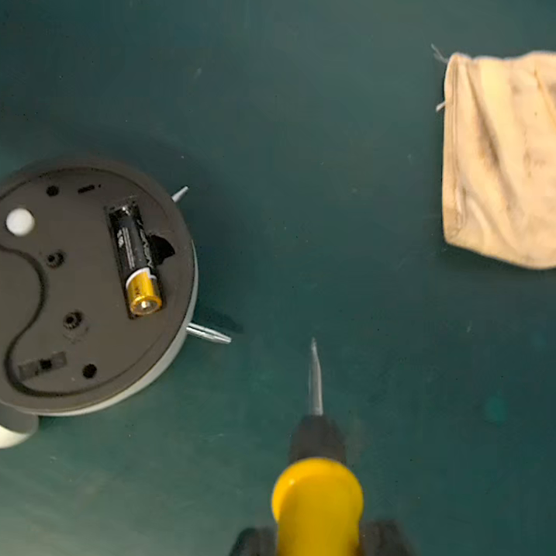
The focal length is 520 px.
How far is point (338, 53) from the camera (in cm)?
36.7
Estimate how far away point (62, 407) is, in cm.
23.4
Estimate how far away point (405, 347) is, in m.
0.302
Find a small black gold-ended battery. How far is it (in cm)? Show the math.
Pixel: (136, 261)
Edge pixels: (122, 203), (147, 314)
Apparent size = sqrt((147 - 122)**2 + (314 - 203)**2) = 114 px
Physical size ~ 5.7 cm
Depth = focal length * physical size / apparent size = 520 * 5.7 / 114 = 26.0 cm
